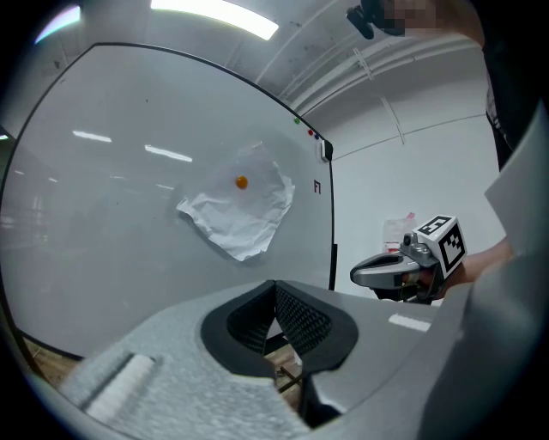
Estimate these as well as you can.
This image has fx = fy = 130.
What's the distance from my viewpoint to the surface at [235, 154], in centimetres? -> Estimated at 31.3 cm.
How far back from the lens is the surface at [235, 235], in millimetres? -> 274 mm, roughly.
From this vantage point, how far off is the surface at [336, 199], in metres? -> Roughly 1.403 m from the viewpoint.
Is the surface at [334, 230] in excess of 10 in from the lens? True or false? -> true
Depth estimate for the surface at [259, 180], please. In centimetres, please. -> Around 35.3 cm.
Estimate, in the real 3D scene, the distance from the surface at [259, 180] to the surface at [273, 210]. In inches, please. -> My estimate is 3.6 in.
